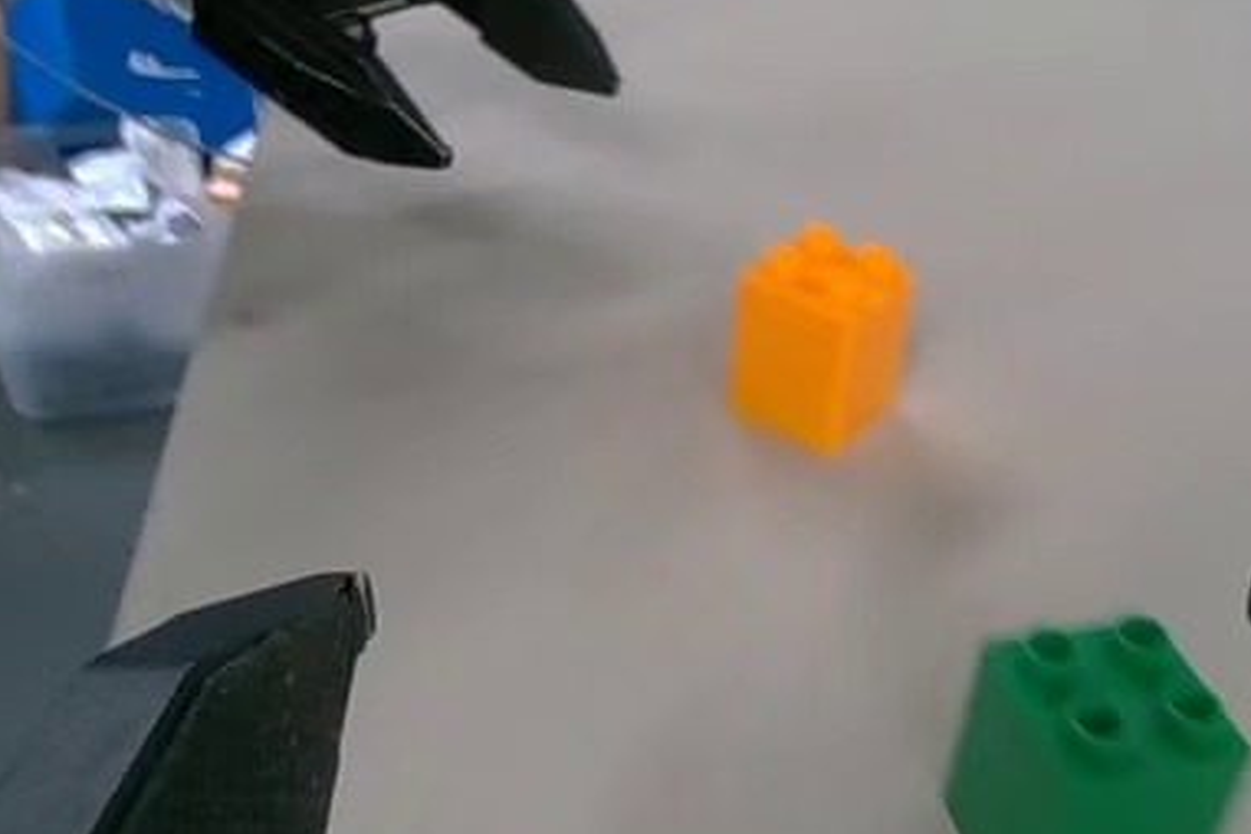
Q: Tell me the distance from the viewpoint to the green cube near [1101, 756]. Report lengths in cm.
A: Approximately 18.8 cm.
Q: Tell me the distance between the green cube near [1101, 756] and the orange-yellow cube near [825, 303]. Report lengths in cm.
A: Approximately 14.1 cm.
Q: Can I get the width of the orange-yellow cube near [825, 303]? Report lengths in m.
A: Approximately 0.042 m.
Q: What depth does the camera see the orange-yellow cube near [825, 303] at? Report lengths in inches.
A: Approximately 11.7 in.
